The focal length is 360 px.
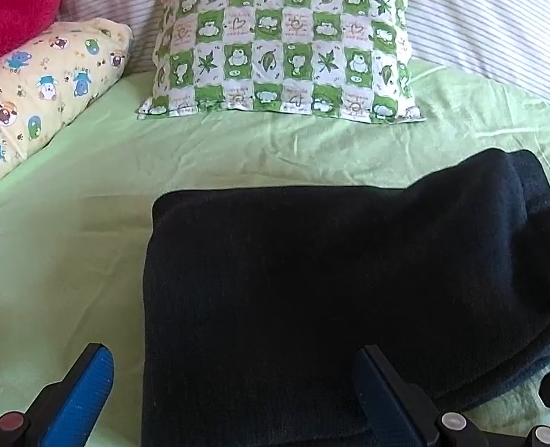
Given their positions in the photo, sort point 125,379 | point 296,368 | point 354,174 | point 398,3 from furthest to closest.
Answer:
point 398,3 > point 354,174 > point 125,379 > point 296,368

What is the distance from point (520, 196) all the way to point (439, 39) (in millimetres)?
381

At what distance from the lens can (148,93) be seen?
0.456m

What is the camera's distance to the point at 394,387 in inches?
3.44

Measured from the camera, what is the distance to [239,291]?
153 mm

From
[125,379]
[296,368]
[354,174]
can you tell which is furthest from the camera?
[354,174]

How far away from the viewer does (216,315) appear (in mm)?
143

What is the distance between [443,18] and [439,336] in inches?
18.78

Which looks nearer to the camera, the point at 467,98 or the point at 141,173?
the point at 141,173

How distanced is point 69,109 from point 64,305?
1.063ft

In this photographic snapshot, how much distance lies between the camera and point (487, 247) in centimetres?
15.4

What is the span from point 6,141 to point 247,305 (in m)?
0.360

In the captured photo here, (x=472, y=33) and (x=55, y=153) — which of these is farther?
(x=472, y=33)

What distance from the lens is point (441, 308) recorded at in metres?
0.142

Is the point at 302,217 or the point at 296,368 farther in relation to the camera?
the point at 302,217

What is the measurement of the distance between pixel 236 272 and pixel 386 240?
74 millimetres

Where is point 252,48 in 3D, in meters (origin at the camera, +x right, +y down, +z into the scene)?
(-0.021, -0.209, 0.390)

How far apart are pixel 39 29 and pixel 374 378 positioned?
21.72 inches

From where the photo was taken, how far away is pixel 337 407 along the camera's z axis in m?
0.120

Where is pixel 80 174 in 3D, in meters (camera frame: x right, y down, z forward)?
(-0.195, -0.053, 0.323)

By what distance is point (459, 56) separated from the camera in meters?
0.443

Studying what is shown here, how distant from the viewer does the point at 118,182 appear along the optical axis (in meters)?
0.308

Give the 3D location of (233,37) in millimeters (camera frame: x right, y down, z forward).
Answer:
(-44, -227, 391)
